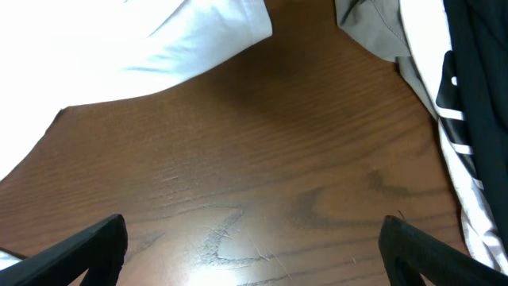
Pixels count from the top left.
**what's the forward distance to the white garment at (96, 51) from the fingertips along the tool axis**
Looks like 187 mm.

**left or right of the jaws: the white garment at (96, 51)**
Left, no doubt.

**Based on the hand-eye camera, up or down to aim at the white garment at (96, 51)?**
Up from the camera's view.

